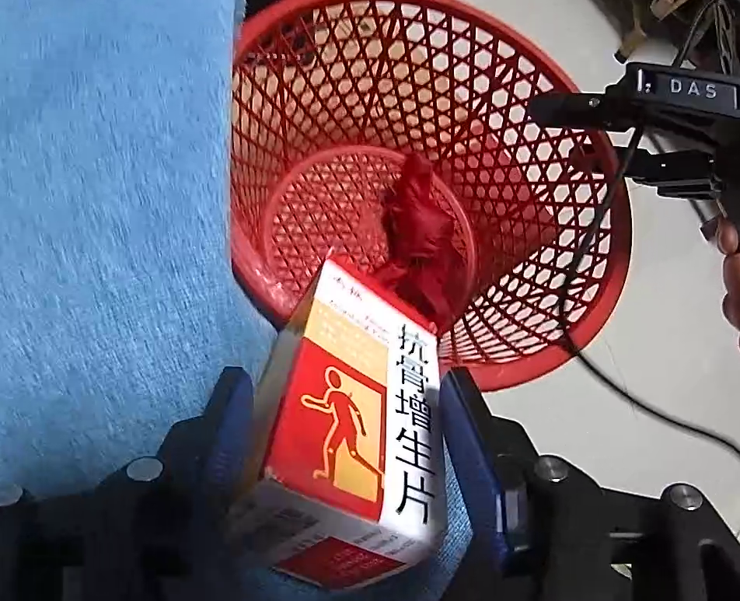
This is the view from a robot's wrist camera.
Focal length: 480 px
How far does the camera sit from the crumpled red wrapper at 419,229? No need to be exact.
Roughly 28 cm from the viewpoint.
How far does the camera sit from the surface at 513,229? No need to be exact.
Roughly 28 cm from the viewpoint.
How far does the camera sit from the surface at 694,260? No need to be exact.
Roughly 111 cm from the viewpoint.
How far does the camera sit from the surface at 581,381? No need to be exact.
Roughly 91 cm from the viewpoint.
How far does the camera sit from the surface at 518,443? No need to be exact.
Roughly 9 cm from the viewpoint.
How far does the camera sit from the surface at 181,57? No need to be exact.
Roughly 14 cm from the viewpoint.
